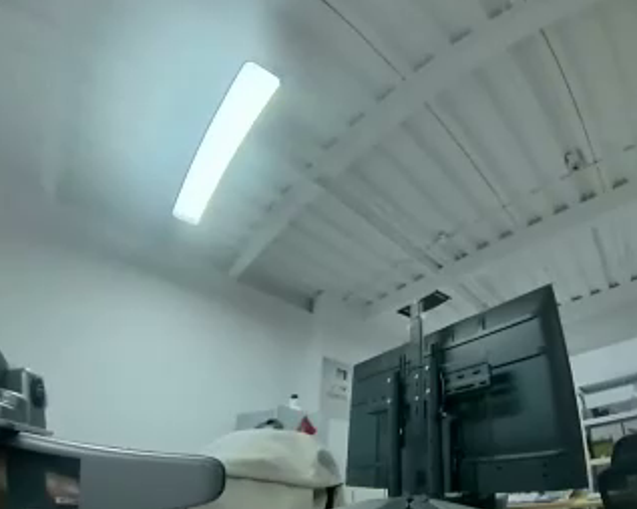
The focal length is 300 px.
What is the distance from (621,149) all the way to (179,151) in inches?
124.56

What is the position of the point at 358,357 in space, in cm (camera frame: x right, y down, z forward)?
(42.0, 113.7, 328.4)

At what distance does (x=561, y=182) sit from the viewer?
188.8 cm

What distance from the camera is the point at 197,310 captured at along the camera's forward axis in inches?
111.23

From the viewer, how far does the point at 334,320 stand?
3.377 m

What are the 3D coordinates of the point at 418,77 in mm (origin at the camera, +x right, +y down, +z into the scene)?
(490, -1015, 1624)

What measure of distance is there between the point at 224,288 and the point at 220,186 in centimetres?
100.5

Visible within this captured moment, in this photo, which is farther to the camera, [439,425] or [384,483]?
[384,483]

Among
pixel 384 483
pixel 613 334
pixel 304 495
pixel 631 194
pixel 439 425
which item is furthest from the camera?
pixel 613 334

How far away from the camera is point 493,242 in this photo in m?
2.526

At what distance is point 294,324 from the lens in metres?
3.285

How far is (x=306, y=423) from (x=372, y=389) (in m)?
0.913

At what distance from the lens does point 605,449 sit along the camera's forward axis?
6.229 ft

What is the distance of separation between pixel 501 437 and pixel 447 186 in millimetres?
1889

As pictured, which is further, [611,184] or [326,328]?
[326,328]

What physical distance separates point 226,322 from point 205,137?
1739mm

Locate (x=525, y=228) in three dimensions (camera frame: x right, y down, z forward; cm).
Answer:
(175.4, -32.5, 230.2)

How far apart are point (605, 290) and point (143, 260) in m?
4.946

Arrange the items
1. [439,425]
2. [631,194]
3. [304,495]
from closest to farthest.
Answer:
[304,495] → [439,425] → [631,194]

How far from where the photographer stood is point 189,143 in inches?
90.26

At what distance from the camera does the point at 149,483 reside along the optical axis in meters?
0.119

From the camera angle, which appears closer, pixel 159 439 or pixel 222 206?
pixel 159 439

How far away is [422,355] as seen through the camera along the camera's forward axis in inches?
45.39
